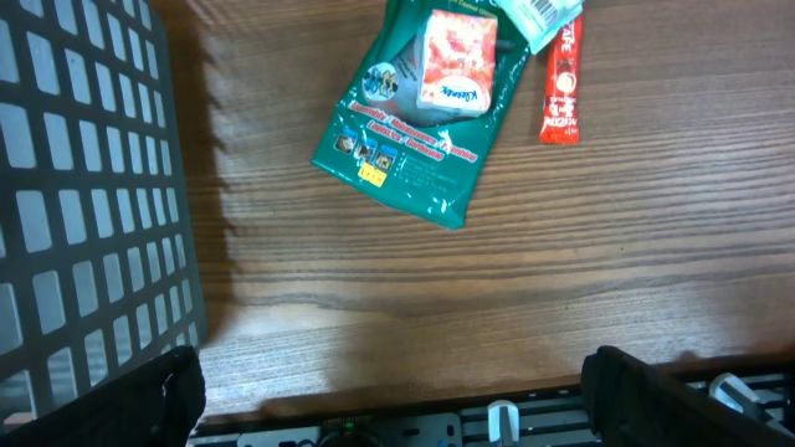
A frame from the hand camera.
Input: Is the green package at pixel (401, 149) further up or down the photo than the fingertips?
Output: up
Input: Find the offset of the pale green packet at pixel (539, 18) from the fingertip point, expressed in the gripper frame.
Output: 0.110 meters to the right; 0.080 meters up; 0.282 meters forward
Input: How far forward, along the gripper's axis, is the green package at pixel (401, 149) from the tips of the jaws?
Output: 0.255 meters
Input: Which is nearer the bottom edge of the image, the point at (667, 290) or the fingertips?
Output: the fingertips
